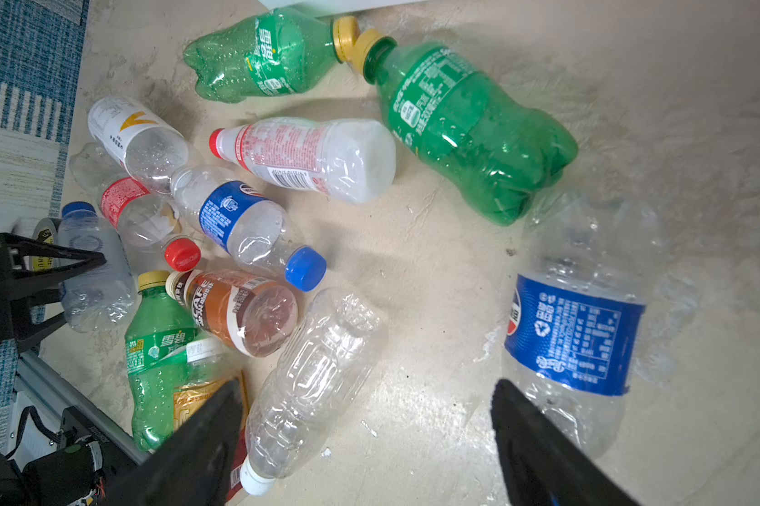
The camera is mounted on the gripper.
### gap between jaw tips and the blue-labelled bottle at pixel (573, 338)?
4.2 in

